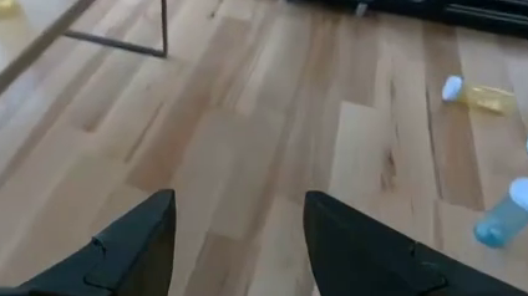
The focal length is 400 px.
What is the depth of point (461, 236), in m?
0.32
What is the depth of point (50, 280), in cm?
6.0
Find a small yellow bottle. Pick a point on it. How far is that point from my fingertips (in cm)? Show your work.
Where the fingertips would meet: pixel (248, 210), depth ≈ 11.0 cm
Small yellow bottle: pixel (488, 98), depth ≈ 42.4 cm
Forward = object depth − fingertip depth = 42.4 − 11.0 = 31.4 cm
Right of the fingertips ≈ 28.5 cm
Down from the fingertips ≈ -6.3 cm
Straight-line distance = √(forward² + right² + down²) = √(31.4² + 28.5² + (-6.3)²) = 42.9 cm
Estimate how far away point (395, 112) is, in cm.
42.0
